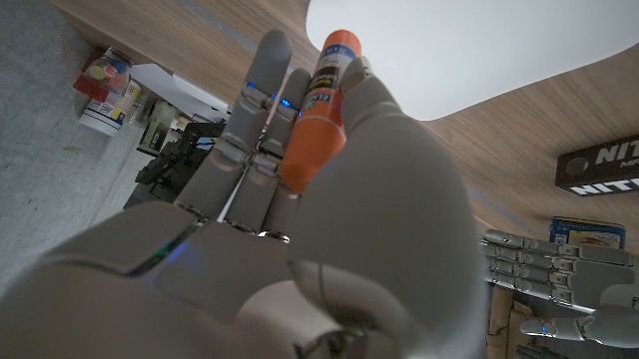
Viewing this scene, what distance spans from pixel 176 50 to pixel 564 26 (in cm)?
52.6

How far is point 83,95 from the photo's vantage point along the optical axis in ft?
2.47

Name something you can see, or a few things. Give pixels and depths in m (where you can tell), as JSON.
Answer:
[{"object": "plate", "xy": [499, 50], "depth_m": 0.193}, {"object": "orange glue stick", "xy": [319, 110]}]

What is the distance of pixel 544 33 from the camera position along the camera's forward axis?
0.551 feet

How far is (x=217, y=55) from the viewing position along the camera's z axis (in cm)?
38.3

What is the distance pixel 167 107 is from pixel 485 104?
1.09 m

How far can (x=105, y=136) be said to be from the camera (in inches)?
38.19

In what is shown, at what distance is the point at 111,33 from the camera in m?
0.45

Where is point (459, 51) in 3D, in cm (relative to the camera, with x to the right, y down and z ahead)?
(13.6, -11.6, 20.8)

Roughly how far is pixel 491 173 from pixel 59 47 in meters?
1.08

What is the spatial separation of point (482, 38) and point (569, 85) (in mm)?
109

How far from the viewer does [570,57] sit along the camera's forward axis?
0.569ft

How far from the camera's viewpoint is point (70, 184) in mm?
886

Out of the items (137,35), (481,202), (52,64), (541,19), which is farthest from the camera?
(52,64)

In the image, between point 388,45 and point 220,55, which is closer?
point 388,45

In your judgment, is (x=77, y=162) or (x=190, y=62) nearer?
(x=190, y=62)

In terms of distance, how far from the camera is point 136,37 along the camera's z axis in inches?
16.84

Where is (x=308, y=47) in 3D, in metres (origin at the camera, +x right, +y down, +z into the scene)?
(-0.009, -0.168, 0.292)
